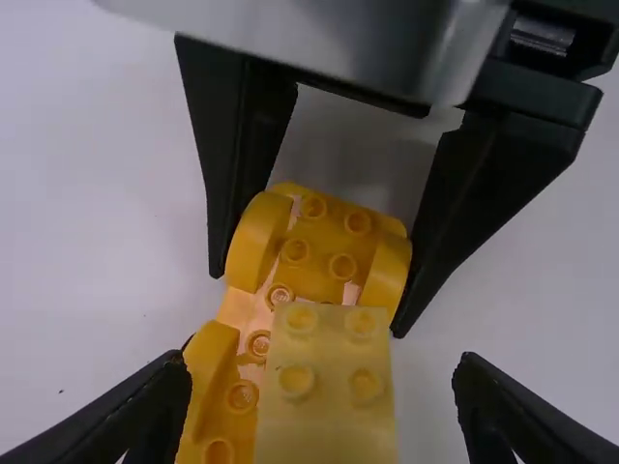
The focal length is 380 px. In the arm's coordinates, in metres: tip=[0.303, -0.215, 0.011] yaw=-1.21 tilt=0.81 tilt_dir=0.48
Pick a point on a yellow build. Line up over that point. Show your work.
Yellow build: pixel (323, 252)
Spot straight below the gripper: (319, 372)
Offset right in the image ≈ -0.001 m
Offset up in the image ≈ 0.038 m
Image right, in the arm's axes = (cos(yaw), sin(yaw)) = (cos(-1.21), sin(-1.21)) = (0.353, -0.936)
Image up, in the arm's axes = (-sin(yaw), cos(yaw)) = (0.936, 0.353)
Move = offset right × image right + offset up × image up = -0.001 × (0.353, -0.936) + 0.038 × (0.936, 0.353) = (0.035, 0.014) m
Goal = tip + move = (0.303, -0.215) + (0.035, 0.014) = (0.338, -0.201) m
Distance to move = √(0.035² + 0.014²) = 0.038 m
Lined up before moving (within 0.02 m)? 0.038 ≥ 0.02, so no
